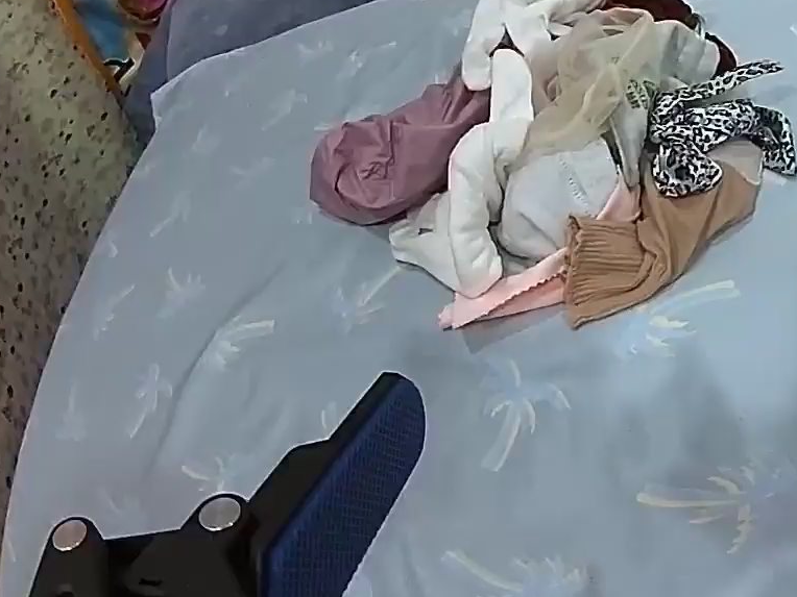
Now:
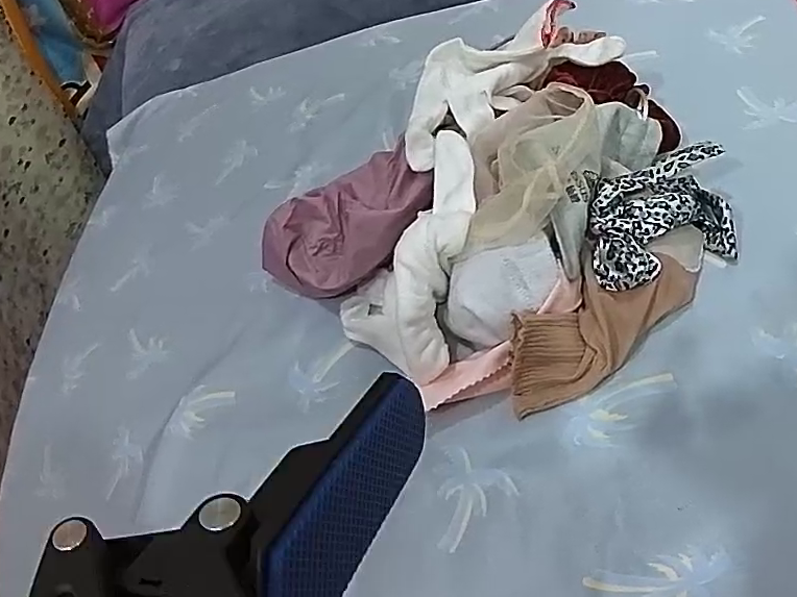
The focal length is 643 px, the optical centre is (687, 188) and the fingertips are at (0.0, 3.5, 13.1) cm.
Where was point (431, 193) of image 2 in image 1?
[487, 108]
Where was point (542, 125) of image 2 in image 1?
[602, 38]
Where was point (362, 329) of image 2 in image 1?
[411, 248]
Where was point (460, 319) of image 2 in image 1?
[515, 230]
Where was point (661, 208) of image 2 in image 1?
[722, 115]
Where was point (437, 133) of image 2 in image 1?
[494, 53]
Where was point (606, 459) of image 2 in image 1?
[664, 368]
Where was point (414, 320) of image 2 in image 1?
[468, 226]
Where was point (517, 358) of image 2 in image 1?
[574, 265]
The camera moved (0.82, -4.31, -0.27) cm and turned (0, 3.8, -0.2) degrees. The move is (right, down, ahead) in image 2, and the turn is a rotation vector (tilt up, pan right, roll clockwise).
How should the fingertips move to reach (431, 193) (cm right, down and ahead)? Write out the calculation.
Match in image 1: (487, 108)
Lens distortion: small
With the camera's turn undone = (487, 108) rotated by (0, -3.8, 0.2) degrees = (439, 105)
Shift in y = 105 - 193 = -88 px
Pixels from centre = 105 - 188 = -83 px
Depth = (focal length * move down - pixels from centre * move ahead) / shift = (643 * (-4.31) - (-83) * (-0.27)) / (-88) = (-2771.33 - 22.41) / (-88) = -2793.74 / (-88) = 31.7 cm
Right of the camera ≈ -13.4 cm
Down from the camera ≈ 0.3 cm
Offset = (right, down, depth) - fingertips = (-13.4, 0.3, 31.7) - (0.0, 3.5, 13.1) = (-13.4, -3.2, 18.6) cm
If I closed now, would that point be between the fingertips? no
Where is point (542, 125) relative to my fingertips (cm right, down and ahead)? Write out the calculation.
Match in image 1: (602, 38)
Lens distortion: small
With the camera's turn undone = (602, 38) rotated by (0, -3.8, 0.2) degrees = (559, 36)
Shift in y = 36 - 125 = -89 px
Pixels from centre = 36 - 188 = -152 px
Depth = (focal length * move down - pixels from centre * move ahead) / shift = (643 * (-4.31) - (-152) * (-0.27)) / (-89) = (-2771.33 - 41.04) / (-89) = -2812.37 / (-89) = 31.6 cm
Right of the camera ≈ -7.3 cm
Down from the camera ≈ -3.2 cm
Offset = (right, down, depth) - fingertips = (-7.3, -3.2, 31.6) - (0.0, 3.5, 13.1) = (-7.3, -6.7, 18.5) cm
If I closed now, would that point be between the fingertips? no
